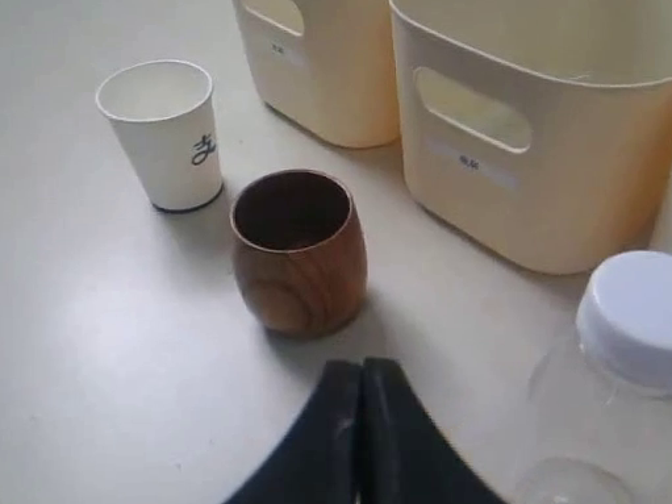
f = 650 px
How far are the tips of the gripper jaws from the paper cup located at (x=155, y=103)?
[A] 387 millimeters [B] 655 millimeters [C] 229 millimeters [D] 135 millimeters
A

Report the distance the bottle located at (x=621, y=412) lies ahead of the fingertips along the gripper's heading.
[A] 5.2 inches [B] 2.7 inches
B

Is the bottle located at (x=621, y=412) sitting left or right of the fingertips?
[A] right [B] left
A

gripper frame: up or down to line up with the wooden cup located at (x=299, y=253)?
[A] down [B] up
A

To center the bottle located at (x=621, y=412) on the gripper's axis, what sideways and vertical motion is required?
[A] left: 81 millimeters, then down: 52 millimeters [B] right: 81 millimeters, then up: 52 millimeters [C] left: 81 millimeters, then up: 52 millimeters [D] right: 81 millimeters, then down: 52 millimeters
D

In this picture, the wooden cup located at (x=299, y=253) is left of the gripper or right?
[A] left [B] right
A

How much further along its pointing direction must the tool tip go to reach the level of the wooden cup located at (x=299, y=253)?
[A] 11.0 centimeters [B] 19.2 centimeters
B

